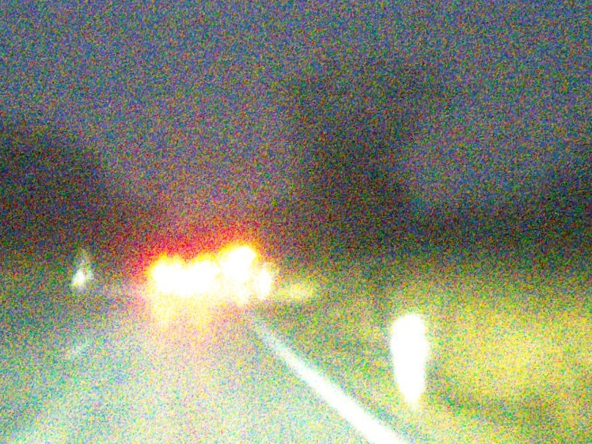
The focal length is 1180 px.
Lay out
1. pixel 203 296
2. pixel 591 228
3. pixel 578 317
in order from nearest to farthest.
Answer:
pixel 578 317, pixel 591 228, pixel 203 296

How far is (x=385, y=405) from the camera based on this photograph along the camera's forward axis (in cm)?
1405

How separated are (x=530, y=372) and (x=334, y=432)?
7076 millimetres

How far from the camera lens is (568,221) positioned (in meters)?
27.4

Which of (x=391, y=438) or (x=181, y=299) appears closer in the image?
(x=391, y=438)

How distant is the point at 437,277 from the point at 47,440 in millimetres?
23334

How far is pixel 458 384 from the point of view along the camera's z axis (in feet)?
54.0

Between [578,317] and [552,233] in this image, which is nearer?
[578,317]

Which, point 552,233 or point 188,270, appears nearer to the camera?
point 552,233

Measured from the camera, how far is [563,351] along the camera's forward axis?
17.9 meters

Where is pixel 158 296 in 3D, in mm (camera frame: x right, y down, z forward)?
(-5019, 2556, 42725)

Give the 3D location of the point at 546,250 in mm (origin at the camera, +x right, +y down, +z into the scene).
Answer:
(5364, 587, 25971)

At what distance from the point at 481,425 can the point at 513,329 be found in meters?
9.64

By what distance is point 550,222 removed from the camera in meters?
28.8

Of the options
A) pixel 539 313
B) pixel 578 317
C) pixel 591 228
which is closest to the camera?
pixel 578 317

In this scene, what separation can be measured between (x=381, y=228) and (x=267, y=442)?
164 ft

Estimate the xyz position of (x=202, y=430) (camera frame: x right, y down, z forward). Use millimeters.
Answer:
(-849, 1792, 10605)

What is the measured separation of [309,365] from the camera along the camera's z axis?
59.2ft

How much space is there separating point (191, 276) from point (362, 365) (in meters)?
26.1

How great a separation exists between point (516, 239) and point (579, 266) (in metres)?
6.44

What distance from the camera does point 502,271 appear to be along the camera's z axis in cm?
2711

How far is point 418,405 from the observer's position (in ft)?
41.3

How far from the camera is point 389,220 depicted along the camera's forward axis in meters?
60.1
